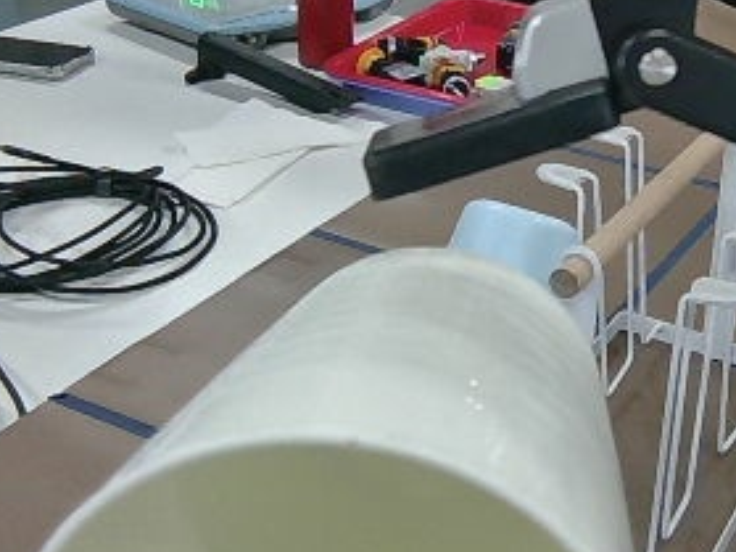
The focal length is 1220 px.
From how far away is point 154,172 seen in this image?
43.67 inches

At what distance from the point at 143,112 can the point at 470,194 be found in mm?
469

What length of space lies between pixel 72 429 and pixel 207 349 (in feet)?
0.321

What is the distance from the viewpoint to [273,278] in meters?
0.844

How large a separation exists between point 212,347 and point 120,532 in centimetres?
61.2

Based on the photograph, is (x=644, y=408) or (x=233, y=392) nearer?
(x=233, y=392)

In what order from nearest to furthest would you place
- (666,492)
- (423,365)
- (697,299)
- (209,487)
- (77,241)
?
(423,365) < (209,487) < (697,299) < (666,492) < (77,241)

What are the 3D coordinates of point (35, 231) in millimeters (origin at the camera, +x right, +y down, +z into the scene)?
(-272, -38, 1067)

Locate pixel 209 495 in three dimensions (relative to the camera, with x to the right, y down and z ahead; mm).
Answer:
(-23, 32, 189)

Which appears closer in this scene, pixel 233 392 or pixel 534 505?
pixel 534 505

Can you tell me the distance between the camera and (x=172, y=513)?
18.0 centimetres

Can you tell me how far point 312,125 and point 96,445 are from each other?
62.3 cm

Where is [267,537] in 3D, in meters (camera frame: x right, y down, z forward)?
(-0.015, 0.040, 0.193)

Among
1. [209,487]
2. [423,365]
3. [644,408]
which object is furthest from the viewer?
[644,408]

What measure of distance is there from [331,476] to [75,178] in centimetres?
96.4

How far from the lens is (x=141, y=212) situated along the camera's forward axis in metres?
1.095

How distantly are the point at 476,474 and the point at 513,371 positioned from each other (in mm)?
36

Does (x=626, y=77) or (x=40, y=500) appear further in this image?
(x=40, y=500)

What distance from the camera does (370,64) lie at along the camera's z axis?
1.334m

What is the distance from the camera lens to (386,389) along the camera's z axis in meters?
0.141

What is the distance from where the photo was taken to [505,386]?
0.501 ft

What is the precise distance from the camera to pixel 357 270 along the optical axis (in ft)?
0.644

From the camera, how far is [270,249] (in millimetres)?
1043
